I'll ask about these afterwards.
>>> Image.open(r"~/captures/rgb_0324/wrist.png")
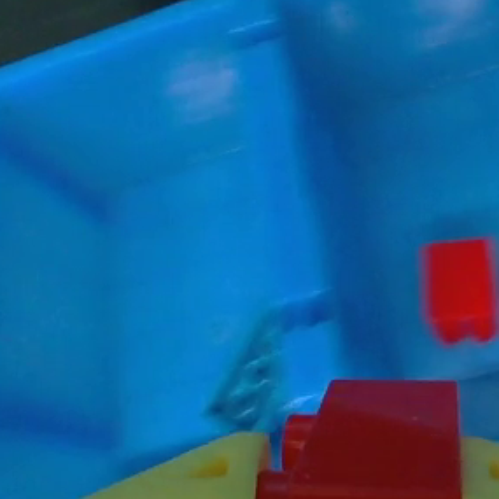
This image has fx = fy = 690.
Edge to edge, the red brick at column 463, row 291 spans 3.3 centimetres.
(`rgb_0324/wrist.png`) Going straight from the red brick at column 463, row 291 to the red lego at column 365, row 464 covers 24.0 centimetres.
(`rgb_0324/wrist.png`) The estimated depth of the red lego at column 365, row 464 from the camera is 8.1 centimetres.
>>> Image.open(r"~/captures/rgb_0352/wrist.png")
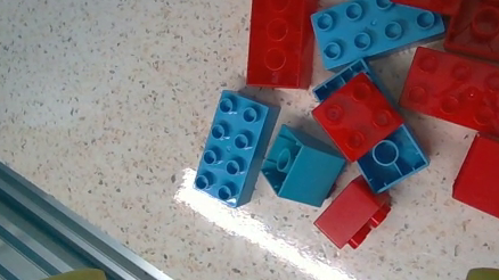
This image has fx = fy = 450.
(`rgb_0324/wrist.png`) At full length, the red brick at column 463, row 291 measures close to 4.7 centimetres.
